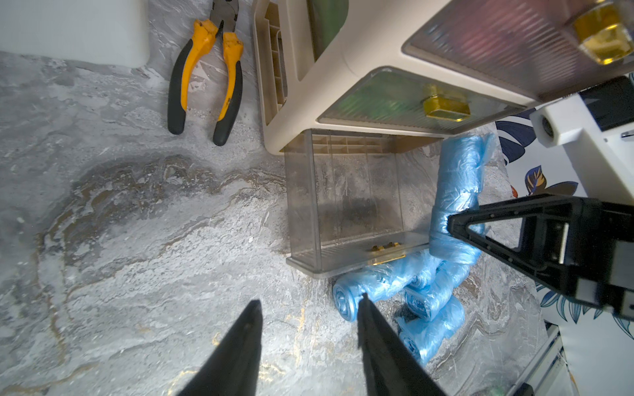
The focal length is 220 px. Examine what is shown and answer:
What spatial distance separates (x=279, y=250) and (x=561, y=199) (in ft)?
0.77

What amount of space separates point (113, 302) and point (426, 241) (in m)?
0.28

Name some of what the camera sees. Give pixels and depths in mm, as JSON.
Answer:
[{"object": "top drawer", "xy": [497, 41], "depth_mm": 102}]

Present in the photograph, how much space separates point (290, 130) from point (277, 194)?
7.6 cm

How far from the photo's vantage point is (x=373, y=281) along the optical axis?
233 mm

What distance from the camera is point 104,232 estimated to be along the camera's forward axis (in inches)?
6.41

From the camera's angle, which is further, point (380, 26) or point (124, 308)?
point (124, 308)

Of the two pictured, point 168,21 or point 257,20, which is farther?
point 257,20

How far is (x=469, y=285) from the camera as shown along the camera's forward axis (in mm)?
373

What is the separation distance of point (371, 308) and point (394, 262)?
178 mm

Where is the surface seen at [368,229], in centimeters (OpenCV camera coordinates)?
(7.1, 4.9, 28.5)

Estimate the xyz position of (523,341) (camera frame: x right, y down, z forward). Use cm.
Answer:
(40.7, 27.7, 42.7)

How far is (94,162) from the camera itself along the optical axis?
0.17 meters

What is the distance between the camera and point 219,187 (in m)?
0.21

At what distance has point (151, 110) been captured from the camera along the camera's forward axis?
189 millimetres

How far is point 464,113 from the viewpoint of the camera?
0.16 meters

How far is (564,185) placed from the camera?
19.43 inches

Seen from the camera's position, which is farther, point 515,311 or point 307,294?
point 515,311
